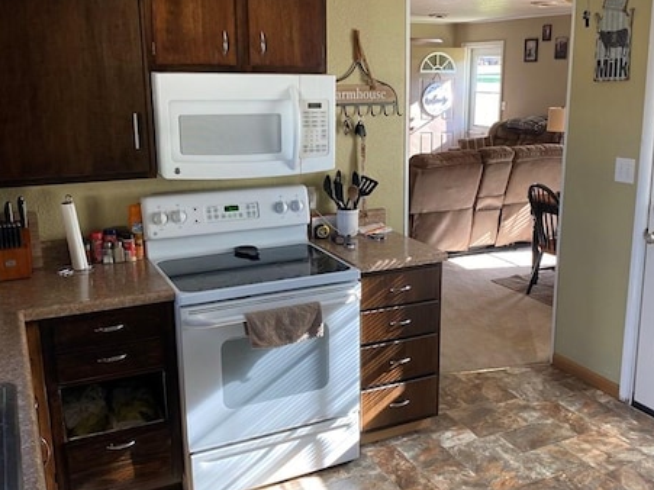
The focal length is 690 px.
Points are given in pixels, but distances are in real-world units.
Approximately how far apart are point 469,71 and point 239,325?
29.1 ft

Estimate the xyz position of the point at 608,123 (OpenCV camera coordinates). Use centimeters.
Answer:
(140, -60, 335)

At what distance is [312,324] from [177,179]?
773 millimetres

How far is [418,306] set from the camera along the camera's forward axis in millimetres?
3002

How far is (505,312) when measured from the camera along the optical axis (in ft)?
15.5

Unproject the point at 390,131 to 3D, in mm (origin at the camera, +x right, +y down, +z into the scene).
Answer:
(321, -569, 3443)

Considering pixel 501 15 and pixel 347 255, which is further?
pixel 501 15

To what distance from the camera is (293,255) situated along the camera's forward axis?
2.95 meters

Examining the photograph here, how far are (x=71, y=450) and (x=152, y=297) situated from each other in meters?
0.62

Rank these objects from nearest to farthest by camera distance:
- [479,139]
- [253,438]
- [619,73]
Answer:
1. [253,438]
2. [619,73]
3. [479,139]

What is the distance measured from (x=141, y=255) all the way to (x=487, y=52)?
27.6 feet

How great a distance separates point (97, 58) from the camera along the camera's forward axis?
254 cm

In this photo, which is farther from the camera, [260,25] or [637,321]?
[637,321]

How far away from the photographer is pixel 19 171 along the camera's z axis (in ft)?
8.27

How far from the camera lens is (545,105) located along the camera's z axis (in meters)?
8.90

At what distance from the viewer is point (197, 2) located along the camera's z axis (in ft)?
8.66

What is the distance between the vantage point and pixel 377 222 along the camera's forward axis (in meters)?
3.45

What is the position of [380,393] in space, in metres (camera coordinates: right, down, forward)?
(0.24, 0.66, 3.03)

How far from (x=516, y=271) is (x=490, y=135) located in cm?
390

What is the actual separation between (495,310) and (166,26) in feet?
10.0

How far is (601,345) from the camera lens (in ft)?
11.6

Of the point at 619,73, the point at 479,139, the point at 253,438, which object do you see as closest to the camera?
the point at 253,438

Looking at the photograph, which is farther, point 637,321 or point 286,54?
point 637,321
